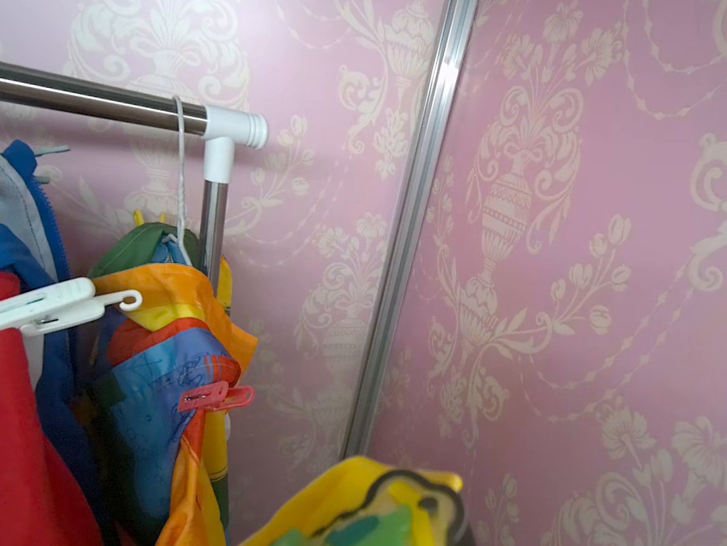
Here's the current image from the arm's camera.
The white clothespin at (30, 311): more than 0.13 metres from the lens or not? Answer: yes
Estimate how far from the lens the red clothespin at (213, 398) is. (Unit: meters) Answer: ~0.310 metres
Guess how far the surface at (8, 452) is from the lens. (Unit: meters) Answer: ~0.238 metres
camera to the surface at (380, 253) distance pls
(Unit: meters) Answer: ~0.684 metres
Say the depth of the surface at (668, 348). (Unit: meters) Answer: ~0.295 metres
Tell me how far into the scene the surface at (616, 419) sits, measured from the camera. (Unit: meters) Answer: ~0.332 metres
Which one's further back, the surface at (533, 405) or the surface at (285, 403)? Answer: the surface at (285, 403)
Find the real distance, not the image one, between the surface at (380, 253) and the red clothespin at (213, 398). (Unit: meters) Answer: ~0.411 metres
